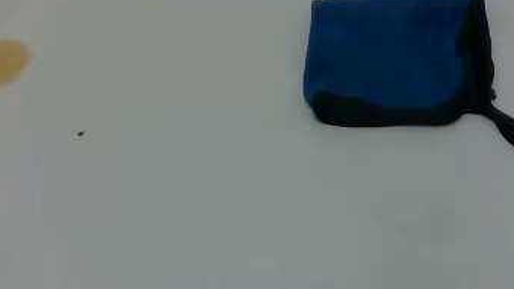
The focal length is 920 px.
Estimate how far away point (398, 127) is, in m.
0.601
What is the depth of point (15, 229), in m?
0.563
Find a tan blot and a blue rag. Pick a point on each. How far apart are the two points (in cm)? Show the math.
Tan blot: at (0, 61), depth ~ 63.8 cm
Blue rag: at (398, 59), depth ~ 62.0 cm
Gap across the image ~ 27.2 cm
Depth gap = 63.8 - 62.0 = 1.8 cm
Distance = sqrt(gap across the image**2 + depth gap**2) = sqrt(27.2**2 + 1.8**2) = 27.3 cm
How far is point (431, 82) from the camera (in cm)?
60.9
